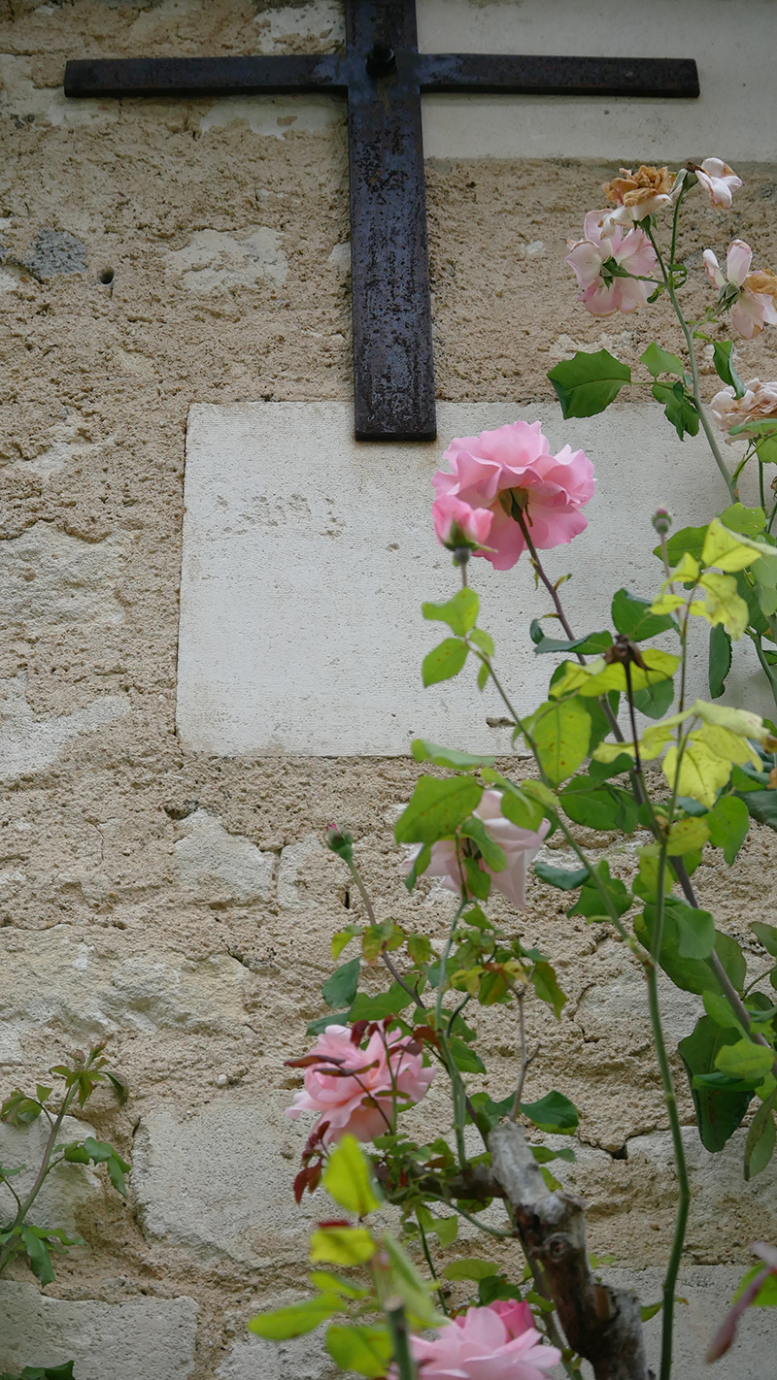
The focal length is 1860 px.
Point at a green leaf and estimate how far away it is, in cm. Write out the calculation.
Location: (711, 1099)
Edge pixels: (701, 1017), (722, 1148)
Size in pixels = √((722 - 701)² + (1148 - 1017)²) = 133 px
Physical size ≈ 7.7 cm
Depth = focal length × physical size / size in pixels = 1860 × 7.7 / 133 = 107.7 cm
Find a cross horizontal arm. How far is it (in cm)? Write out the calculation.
Location: (557, 75)
Edge pixels: (416, 69), (697, 78)
Size in pixels = √((697 - 416)² + (78 - 69)²) = 281 px
Physical size ≈ 23.8 cm
Depth = focal length × physical size / size in pixels = 1860 × 23.8 / 281 = 157.5 cm
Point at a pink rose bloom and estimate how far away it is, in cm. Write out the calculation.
Location: (522, 477)
Edge pixels: (443, 455), (587, 520)
Size in pixels = √((587 - 443)² + (520 - 455)²) = 158 px
Physical size ≈ 8.5 cm
Depth = focal length × physical size / size in pixels = 1860 × 8.5 / 158 = 100.1 cm
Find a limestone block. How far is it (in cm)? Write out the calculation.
Location: (369, 572)
Edge pixels: (183, 608), (704, 517)
Size in pixels = √((704 - 183)² + (608 - 517)²) = 529 px
Physical size ≈ 38.7 cm
Depth = focal length × physical size / size in pixels = 1860 × 38.7 / 529 = 136.1 cm
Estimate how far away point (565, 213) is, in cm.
152.4
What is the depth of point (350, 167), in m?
1.52
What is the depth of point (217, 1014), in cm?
120.6
